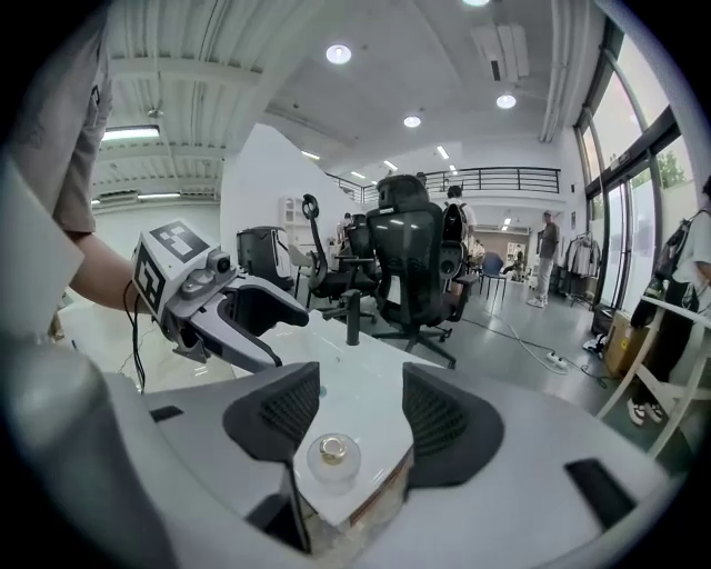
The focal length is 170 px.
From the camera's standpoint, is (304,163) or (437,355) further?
(304,163)

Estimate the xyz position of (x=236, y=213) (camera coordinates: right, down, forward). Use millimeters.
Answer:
(-2121, -1187, 2399)

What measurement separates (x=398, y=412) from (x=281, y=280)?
270.0cm

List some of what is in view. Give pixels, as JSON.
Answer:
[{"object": "bottle", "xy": [331, 458]}]

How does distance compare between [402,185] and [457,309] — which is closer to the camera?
[402,185]

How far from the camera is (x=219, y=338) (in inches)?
4.16

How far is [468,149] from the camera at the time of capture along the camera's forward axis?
4.157m

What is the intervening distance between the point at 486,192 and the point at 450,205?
4031 millimetres

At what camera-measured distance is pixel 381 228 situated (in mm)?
911

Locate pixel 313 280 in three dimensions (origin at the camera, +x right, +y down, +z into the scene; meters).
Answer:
(-0.375, -0.019, 1.356)

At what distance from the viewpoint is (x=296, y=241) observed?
3.768 metres

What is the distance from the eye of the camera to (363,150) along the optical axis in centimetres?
583.1

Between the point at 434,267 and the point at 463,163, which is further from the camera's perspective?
the point at 463,163

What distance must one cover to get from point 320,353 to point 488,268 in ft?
10.623

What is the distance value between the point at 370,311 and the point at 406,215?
1451mm

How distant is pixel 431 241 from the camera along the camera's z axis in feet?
2.340

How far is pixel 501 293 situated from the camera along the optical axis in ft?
9.194

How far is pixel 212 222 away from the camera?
3.871 m
